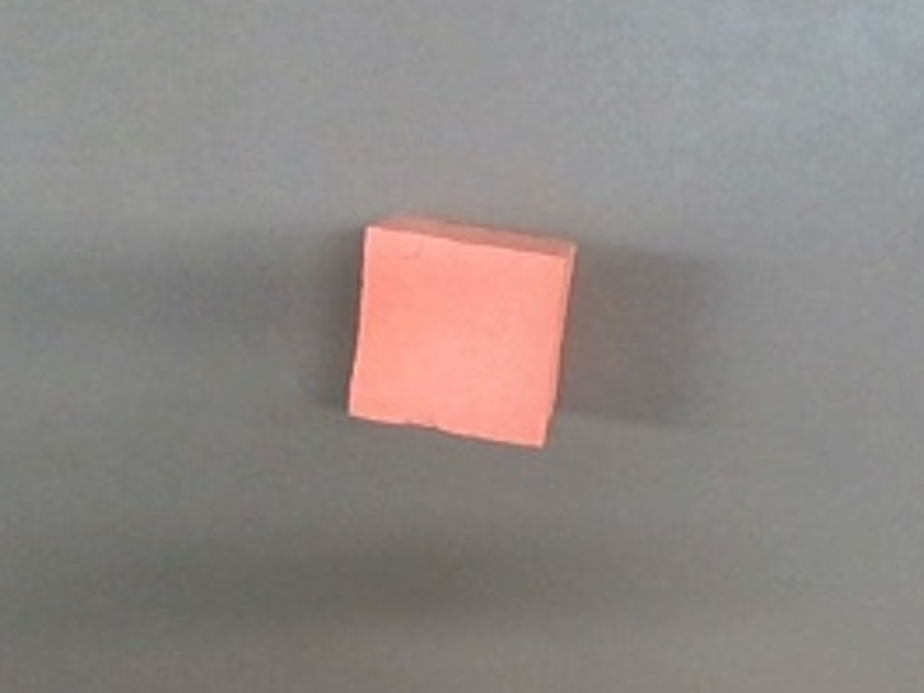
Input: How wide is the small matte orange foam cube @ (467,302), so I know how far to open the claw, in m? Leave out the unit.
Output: 0.06
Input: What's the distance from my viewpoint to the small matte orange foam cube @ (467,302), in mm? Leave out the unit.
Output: 410
